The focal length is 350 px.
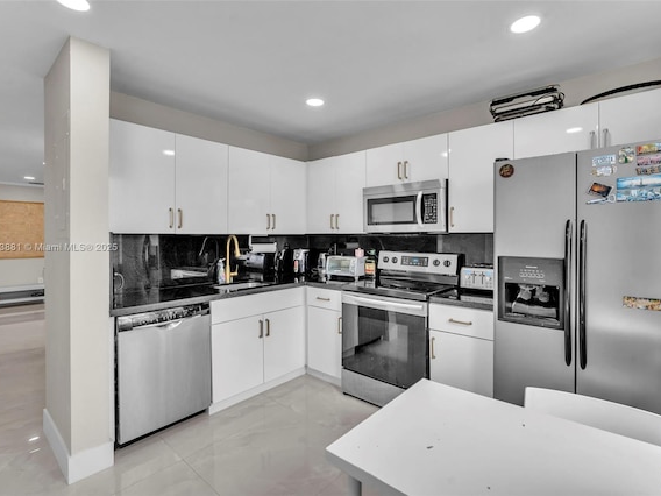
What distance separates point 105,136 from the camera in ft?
6.78

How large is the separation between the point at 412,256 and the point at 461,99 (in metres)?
1.36

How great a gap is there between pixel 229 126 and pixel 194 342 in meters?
2.09

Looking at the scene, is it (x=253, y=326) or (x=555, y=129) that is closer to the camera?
(x=555, y=129)

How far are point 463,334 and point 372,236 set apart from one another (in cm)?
145

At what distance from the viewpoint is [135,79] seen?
8.08ft

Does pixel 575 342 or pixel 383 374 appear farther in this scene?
pixel 383 374

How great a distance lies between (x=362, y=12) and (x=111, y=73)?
177 centimetres

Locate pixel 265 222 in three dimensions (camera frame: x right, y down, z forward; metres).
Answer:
(-0.62, -0.24, 3.39)

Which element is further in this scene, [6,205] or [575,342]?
[6,205]

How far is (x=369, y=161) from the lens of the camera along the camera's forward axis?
318 cm

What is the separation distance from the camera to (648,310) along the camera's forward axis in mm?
1550

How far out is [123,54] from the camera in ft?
6.94

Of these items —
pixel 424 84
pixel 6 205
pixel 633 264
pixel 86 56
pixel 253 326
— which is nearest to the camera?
pixel 633 264

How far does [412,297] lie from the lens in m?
2.56

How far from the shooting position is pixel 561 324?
1.80 metres

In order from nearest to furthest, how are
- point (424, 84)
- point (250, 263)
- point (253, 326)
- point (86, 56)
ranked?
1. point (86, 56)
2. point (424, 84)
3. point (253, 326)
4. point (250, 263)

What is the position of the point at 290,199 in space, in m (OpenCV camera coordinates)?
(-0.41, -0.50, 3.61)

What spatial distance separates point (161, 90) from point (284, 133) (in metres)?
1.34

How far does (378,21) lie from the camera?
1768mm

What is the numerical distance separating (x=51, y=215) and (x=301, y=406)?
2248mm

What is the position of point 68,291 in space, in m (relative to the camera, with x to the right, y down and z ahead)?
(-1.48, 0.25, 2.00)

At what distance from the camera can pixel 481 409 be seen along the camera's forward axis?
1.10 m
